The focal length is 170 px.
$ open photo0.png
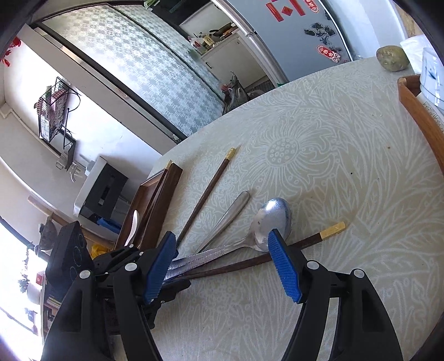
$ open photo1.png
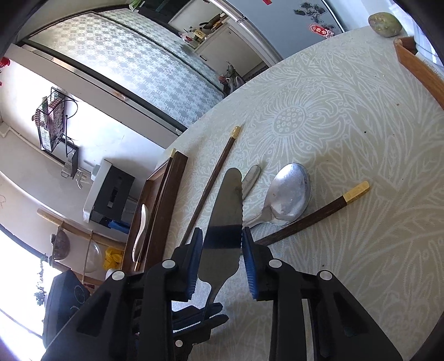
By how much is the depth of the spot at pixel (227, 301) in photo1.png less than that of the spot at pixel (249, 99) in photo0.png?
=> 149.6 cm
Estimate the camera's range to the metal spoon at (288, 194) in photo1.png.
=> ~12.1 cm
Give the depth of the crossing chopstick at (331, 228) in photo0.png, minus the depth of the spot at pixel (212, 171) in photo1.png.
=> -14.6 cm
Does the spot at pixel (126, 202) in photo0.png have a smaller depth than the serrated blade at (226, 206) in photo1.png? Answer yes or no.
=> No
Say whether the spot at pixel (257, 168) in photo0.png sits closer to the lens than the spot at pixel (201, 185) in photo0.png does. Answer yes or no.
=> Yes
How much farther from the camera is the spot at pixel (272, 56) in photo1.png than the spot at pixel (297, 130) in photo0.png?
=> 36.8 cm
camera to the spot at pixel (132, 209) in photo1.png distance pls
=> ~117.2 cm
